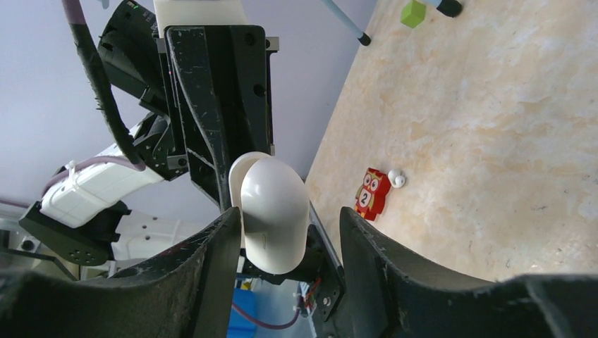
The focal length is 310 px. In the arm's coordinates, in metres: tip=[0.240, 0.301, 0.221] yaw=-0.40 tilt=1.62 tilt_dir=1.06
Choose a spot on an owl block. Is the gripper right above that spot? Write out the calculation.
Owl block: pixel (372, 191)
Going straight down, the gripper lands at: (566, 292)
Error right in the image ~ -0.137 m
Error up in the image ~ 0.204 m
Image right, in the arm's axes = (cos(yaw), sin(yaw)) = (cos(-0.40), sin(-0.40)) = (0.921, -0.389)
Image up, in the arm's axes = (-sin(yaw), cos(yaw)) = (0.389, 0.921)
Move = error right * image right + error up * image up = -0.137 * (0.921, -0.389) + 0.204 * (0.389, 0.921) = (-0.047, 0.241) m
Goal = tip + move = (0.240, 0.301) + (-0.047, 0.241) = (0.193, 0.542) m
Distance to move = sqrt((-0.047)**2 + 0.241**2) = 0.246 m
Lined up (within 0.02 m)? 0.246 >= 0.02, so no
